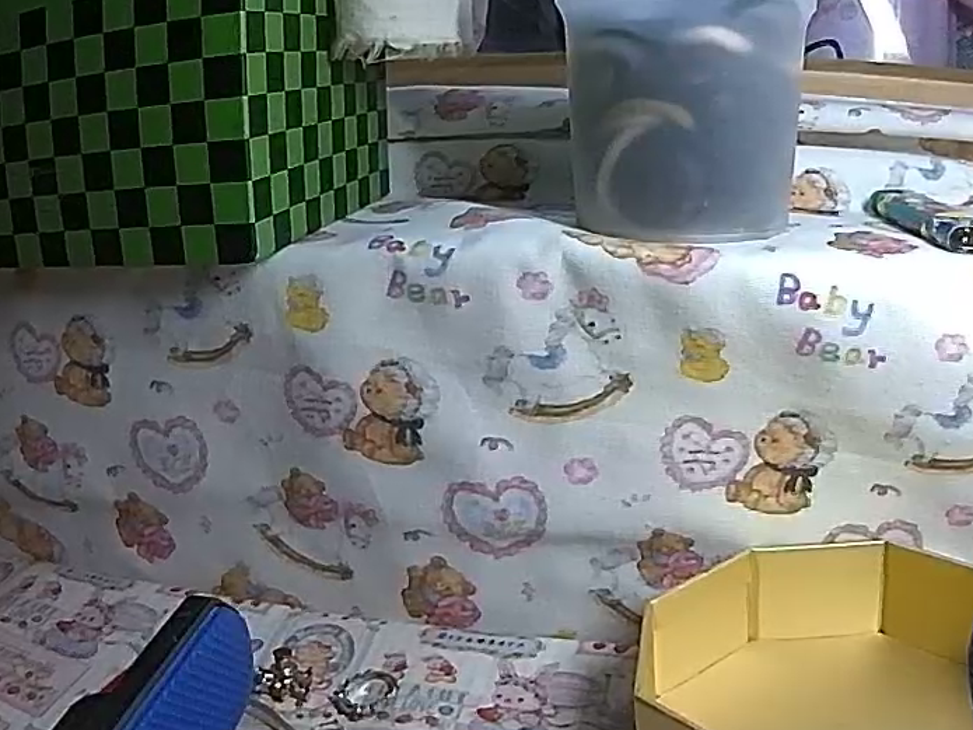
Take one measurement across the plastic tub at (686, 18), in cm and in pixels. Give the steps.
Real size ~ 7.7 cm
Edge pixels: (569, 80), (798, 80)
Size in the image = 798 - 569 = 229 px
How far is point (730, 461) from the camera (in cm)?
28.2
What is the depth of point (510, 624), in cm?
30.7
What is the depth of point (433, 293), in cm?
27.2
